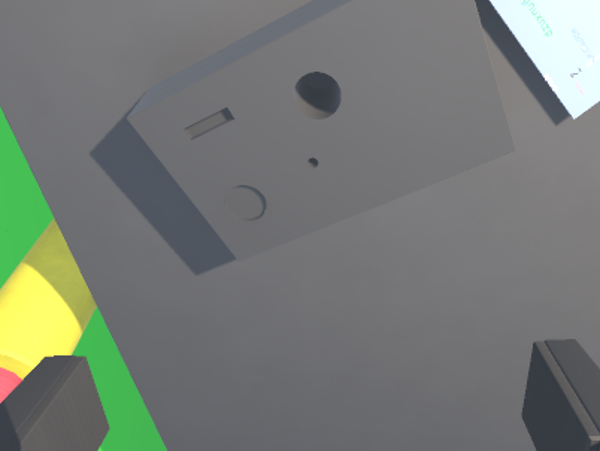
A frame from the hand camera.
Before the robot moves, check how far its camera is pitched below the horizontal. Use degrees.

Approximately 55°

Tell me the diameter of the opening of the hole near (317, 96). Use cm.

Approximately 2.6 cm

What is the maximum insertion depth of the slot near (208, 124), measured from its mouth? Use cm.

Approximately 0.5 cm

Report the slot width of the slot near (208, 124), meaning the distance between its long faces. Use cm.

Approximately 0.8 cm

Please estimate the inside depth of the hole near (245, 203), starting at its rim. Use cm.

Approximately 0.3 cm

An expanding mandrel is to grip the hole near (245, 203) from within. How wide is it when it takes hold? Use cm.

Approximately 2.7 cm

